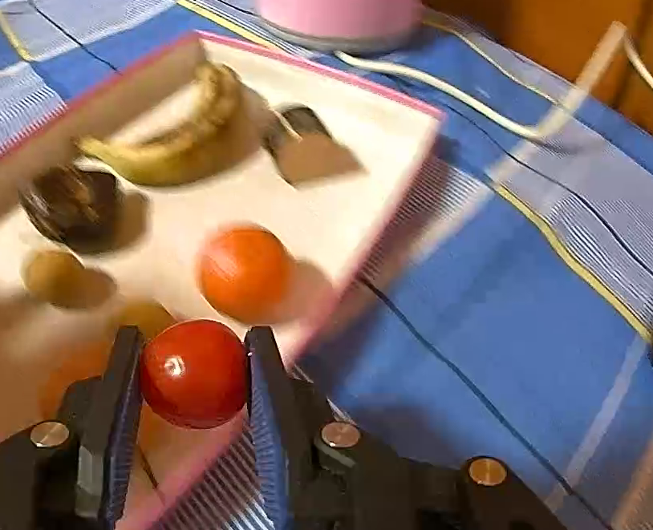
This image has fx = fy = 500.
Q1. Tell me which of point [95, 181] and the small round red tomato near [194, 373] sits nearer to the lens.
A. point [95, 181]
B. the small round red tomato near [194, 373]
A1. B

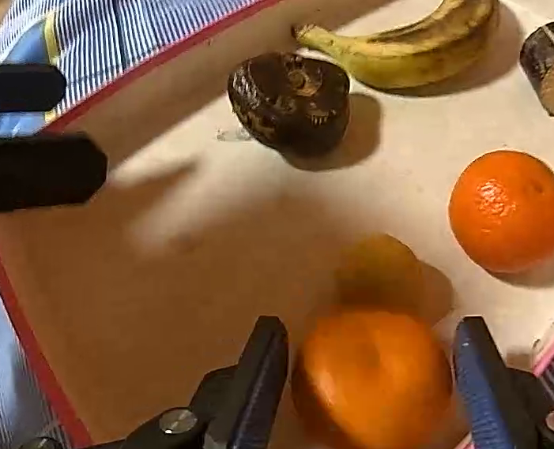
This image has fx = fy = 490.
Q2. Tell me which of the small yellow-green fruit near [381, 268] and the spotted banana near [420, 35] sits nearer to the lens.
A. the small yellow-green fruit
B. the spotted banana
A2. A

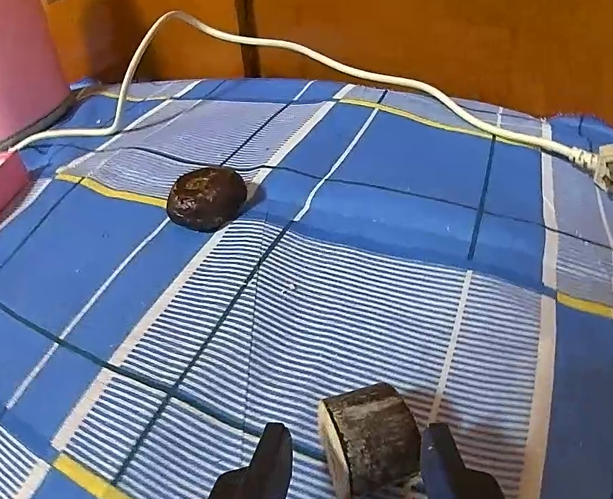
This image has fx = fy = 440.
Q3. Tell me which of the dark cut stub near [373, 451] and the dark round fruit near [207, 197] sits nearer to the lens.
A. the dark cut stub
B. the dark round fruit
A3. A

